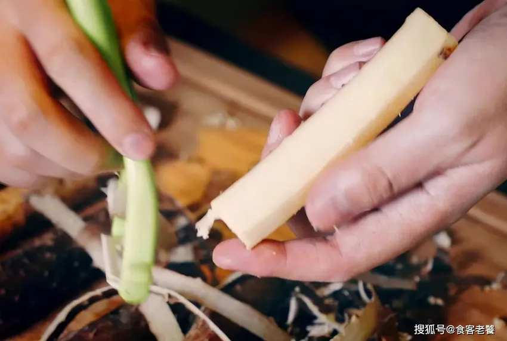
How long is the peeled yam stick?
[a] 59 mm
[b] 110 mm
b
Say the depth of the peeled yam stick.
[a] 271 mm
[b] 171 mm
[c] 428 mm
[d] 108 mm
a
